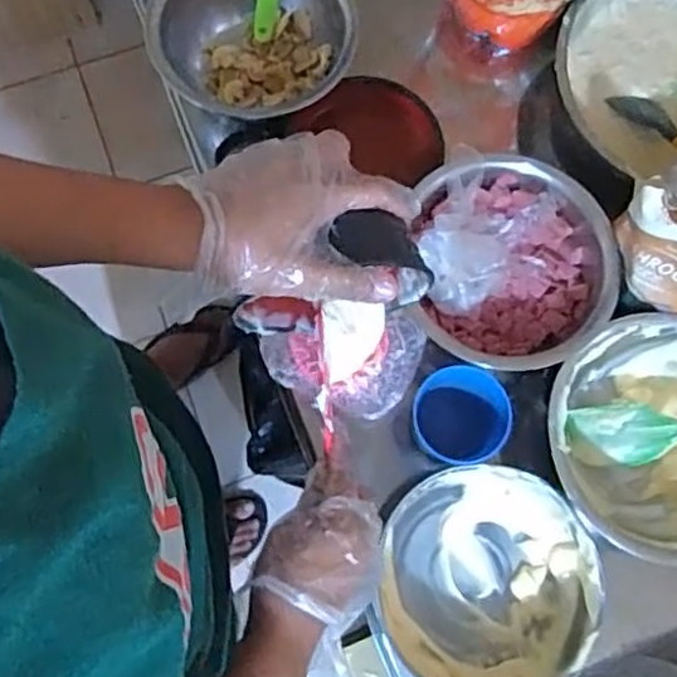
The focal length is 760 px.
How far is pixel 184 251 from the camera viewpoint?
1.405ft

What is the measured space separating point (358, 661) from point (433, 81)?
90.8 cm

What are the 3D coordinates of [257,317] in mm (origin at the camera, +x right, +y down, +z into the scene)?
(-61, -17, 575)

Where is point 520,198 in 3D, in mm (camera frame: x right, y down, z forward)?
(169, -132, 704)

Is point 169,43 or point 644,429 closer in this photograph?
point 644,429

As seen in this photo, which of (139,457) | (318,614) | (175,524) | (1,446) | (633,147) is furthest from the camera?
(633,147)

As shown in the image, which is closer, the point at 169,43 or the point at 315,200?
the point at 315,200

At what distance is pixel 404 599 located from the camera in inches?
26.40

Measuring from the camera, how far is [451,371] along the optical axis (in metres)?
0.64

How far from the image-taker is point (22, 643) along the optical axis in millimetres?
189

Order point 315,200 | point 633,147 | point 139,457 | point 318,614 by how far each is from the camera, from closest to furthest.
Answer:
1. point 139,457
2. point 315,200
3. point 318,614
4. point 633,147

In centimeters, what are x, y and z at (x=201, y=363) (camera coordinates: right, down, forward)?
(-24.8, 4.1, 139.5)

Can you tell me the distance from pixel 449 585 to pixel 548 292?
0.27 meters

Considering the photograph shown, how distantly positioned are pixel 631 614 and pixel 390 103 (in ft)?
1.69

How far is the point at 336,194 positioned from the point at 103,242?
145mm

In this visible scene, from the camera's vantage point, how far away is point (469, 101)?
925 mm

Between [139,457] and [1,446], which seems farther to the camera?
[139,457]

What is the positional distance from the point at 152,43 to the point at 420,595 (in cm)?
54.9

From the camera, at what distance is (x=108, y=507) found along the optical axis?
0.22m

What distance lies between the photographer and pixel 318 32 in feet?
2.53

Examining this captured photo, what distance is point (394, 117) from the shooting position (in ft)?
2.30

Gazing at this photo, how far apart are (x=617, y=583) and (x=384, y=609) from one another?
23.5 cm

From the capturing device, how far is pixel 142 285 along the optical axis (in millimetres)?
1379
